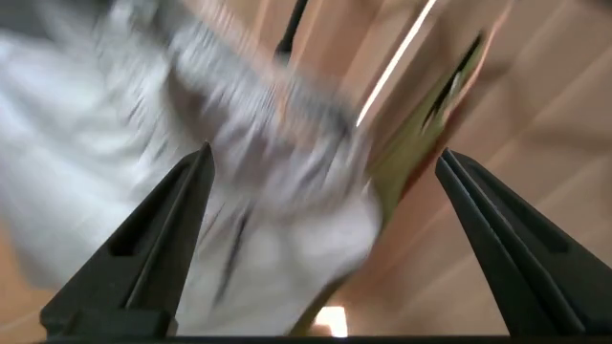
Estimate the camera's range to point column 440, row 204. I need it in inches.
Point column 440, row 204 appears at a camera distance of 25.6 inches.
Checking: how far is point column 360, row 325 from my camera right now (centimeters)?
In camera coordinates, point column 360, row 325 has a depth of 100.6 centimeters.
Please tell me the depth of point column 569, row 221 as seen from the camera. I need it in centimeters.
The camera is separated from point column 569, row 221 by 52.0 centimeters.
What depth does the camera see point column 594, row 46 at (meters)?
Looking through the camera, point column 594, row 46 is about 0.411 meters away.
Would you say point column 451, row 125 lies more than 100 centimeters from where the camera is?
no
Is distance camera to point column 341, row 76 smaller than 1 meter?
yes
